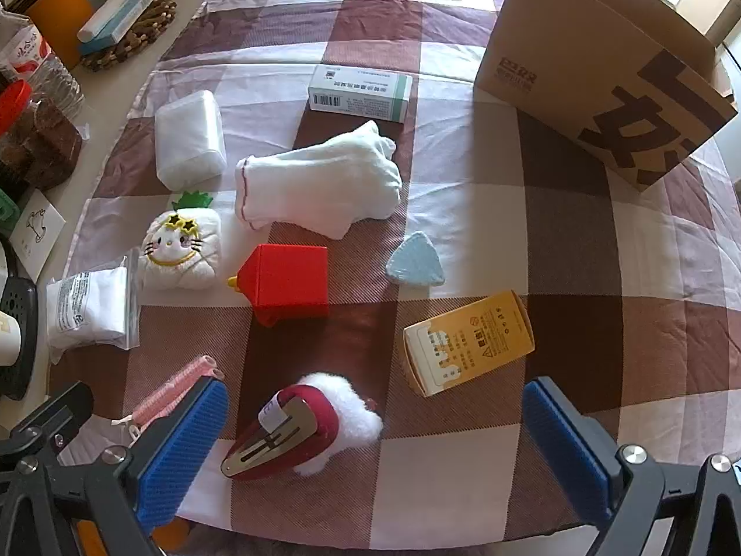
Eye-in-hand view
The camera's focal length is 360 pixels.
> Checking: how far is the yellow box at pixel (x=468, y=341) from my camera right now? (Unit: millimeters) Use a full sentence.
Measured from the camera, the yellow box at pixel (x=468, y=341) is 217 millimeters away.
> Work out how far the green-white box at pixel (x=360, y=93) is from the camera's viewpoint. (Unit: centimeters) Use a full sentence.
Measured from the camera, the green-white box at pixel (x=360, y=93) is 29.0 centimeters away.
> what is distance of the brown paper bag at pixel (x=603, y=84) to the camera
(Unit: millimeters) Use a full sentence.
From the lens, the brown paper bag at pixel (x=603, y=84) is about 237 millimeters away.
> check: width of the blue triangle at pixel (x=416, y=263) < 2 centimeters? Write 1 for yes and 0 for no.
0
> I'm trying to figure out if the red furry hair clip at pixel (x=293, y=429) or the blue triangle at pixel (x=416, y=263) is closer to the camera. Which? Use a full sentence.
Looking at the red furry hair clip at pixel (x=293, y=429) and the blue triangle at pixel (x=416, y=263), what sits nearer the lens is the red furry hair clip.
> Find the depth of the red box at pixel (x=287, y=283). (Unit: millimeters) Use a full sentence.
The red box at pixel (x=287, y=283) lies at roughly 219 millimeters from the camera.
